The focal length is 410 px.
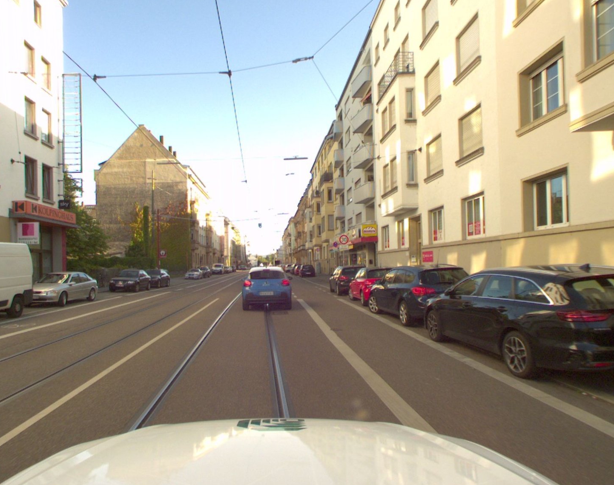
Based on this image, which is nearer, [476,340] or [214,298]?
[476,340]

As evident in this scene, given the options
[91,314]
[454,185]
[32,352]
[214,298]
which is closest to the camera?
[32,352]

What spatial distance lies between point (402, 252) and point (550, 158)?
12.6m

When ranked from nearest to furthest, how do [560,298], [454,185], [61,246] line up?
1. [560,298]
2. [454,185]
3. [61,246]

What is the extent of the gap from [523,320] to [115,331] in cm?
833

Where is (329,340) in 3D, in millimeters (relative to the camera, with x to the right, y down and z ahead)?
(401, 1926, 8139)

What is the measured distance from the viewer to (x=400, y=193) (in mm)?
21664

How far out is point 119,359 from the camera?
6.34 metres

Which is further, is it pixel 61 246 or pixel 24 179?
pixel 61 246

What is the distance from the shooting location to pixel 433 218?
66.4 ft

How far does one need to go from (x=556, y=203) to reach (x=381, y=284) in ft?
20.1

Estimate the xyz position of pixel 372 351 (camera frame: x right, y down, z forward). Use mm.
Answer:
(1101, 1873, 7206)

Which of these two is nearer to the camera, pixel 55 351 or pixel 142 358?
pixel 142 358

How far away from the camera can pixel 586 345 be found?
5.07m

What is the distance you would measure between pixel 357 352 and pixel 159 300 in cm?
1339

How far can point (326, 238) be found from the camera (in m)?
48.0

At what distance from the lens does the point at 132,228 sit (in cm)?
6243

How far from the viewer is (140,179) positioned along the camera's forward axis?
2485 inches

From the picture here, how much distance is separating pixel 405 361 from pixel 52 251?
23.6 meters

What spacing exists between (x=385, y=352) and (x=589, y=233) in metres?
6.49

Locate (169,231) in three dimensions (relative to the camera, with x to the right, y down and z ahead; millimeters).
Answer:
(-21724, -1657, 62980)

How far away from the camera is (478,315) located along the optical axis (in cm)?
683

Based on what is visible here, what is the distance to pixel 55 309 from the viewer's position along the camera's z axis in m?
14.8
